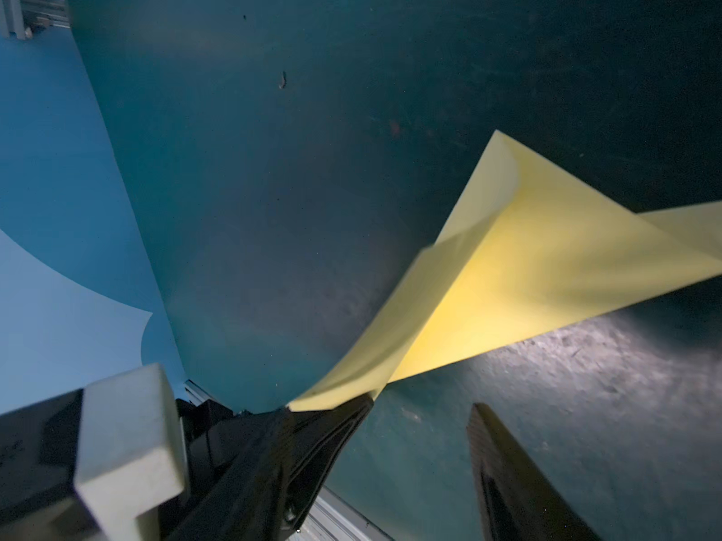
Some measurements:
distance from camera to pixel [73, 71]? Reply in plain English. The camera is separated from pixel [73, 71] by 56.7 cm.
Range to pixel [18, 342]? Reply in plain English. Pixel [18, 342] sits 54.6 cm from the camera.
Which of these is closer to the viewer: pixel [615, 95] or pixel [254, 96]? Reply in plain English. Looking at pixel [615, 95] and pixel [254, 96], what sits nearer the lens is pixel [615, 95].
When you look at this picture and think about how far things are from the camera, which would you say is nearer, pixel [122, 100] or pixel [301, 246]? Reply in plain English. In this photo, of pixel [122, 100] and pixel [301, 246], the one closer to the camera is pixel [301, 246].
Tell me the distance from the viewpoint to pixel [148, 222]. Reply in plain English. The depth at pixel [148, 222] is 55.4 cm.
